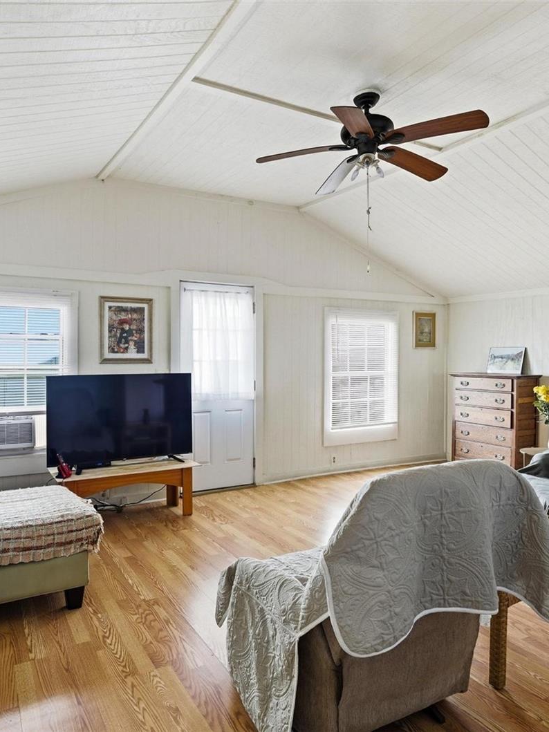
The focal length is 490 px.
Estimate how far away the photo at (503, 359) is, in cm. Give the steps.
Opposite edges: (487, 361), (524, 361)
Actual size ≈ 42.3 cm
Apparent size = 524 - 487 = 37 px
Depth = focal length · actual size / apparent size = 490 · 42.3 / 37 = 560.2 cm
